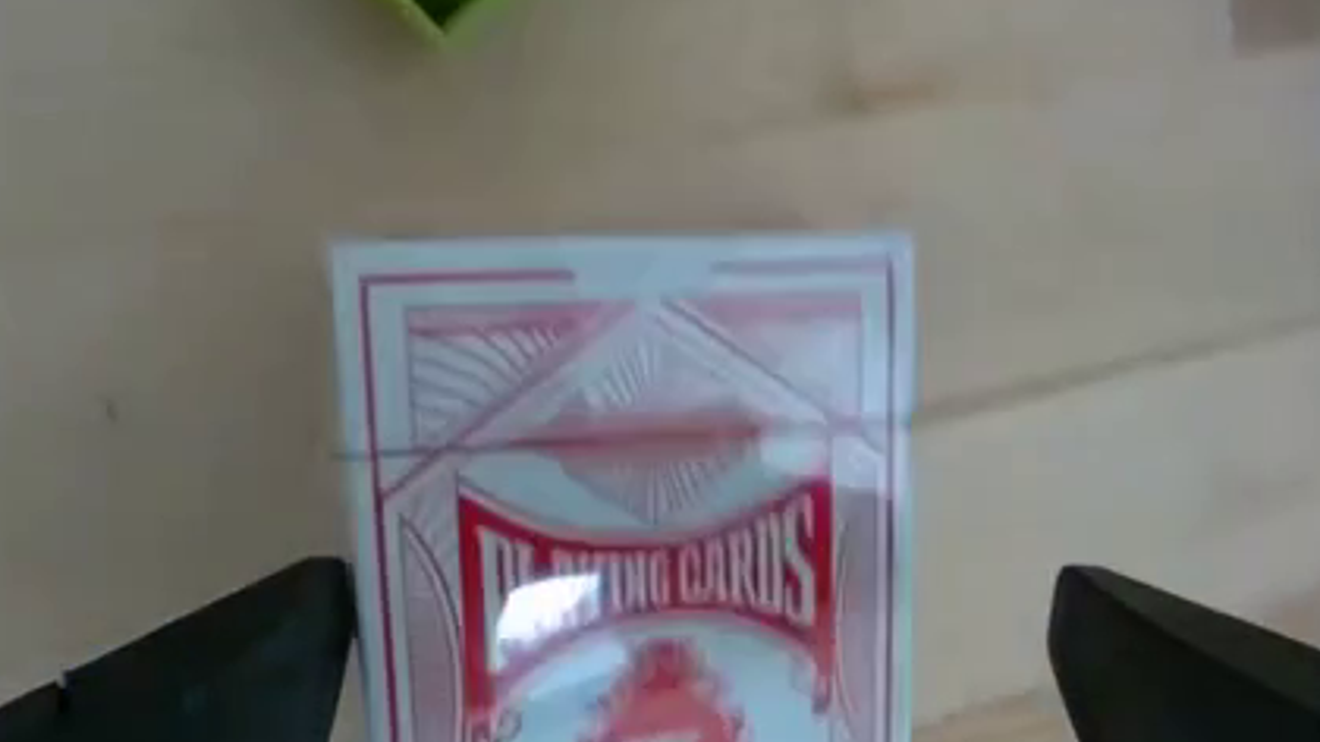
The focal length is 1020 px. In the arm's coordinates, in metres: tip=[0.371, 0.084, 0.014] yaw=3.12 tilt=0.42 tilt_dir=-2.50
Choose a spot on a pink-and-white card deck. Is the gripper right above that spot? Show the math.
Pink-and-white card deck: pixel (627, 397)
Spot straight below the gripper: (708, 604)
Error right in the image: about -0.010 m
Error up in the image: about 0.023 m
Image right, in the arm's axes = (cos(yaw), sin(yaw)) = (cos(3.12), sin(3.12)) = (-1.000, 0.022)
Image up, in the arm's axes = (-sin(yaw), cos(yaw)) = (-0.022, -1.000)
Move = error right * image right + error up * image up = -0.010 * (-1.000, 0.022) + 0.023 * (-0.022, -1.000) = (0.009, -0.023) m
Target = tip + move = (0.371, 0.084) + (0.009, -0.023) = (0.380, 0.061) m
Length of the move = sqrt(0.009^2 + (-0.023)^2) = 0.025 m
Lined up (within 0.02 m)? 0.025 >= 0.02, so no
